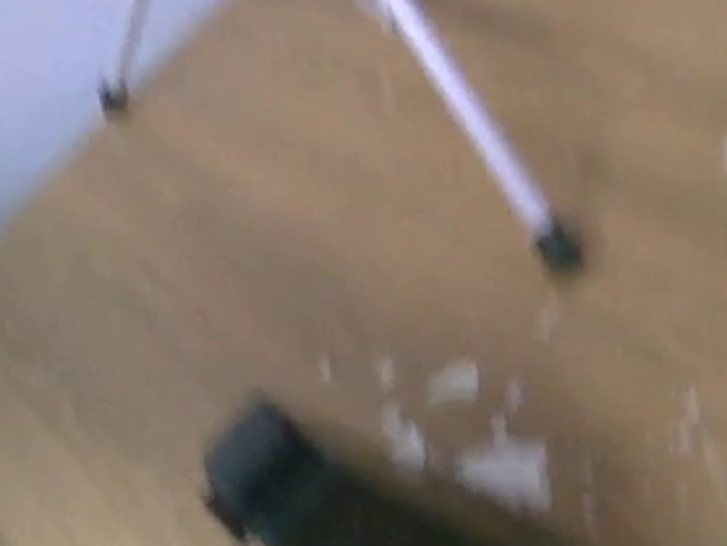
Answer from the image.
> Give me the depth of the point at (137, 186). [inches]
The point at (137, 186) lies at roughly 28.3 inches from the camera.
> Looking at this photo, what's the depth of the point at (262, 199)? [inches]
The point at (262, 199) has a depth from the camera of 25.5 inches.
> i need the depth for the point at (333, 158)
[inches]
The camera depth at the point at (333, 158) is 25.2 inches.
> Length of the straight line joining the point at (333, 158) and the point at (338, 416)? [inches]
The straight-line distance between the point at (333, 158) and the point at (338, 416) is 7.3 inches.
> Estimate depth: the point at (584, 288). [inches]
The camera's distance to the point at (584, 288) comes out to 19.7 inches.
> How far does the point at (550, 382) lie from the point of view of this shot? [inches]
The camera sees the point at (550, 382) at a depth of 18.9 inches.
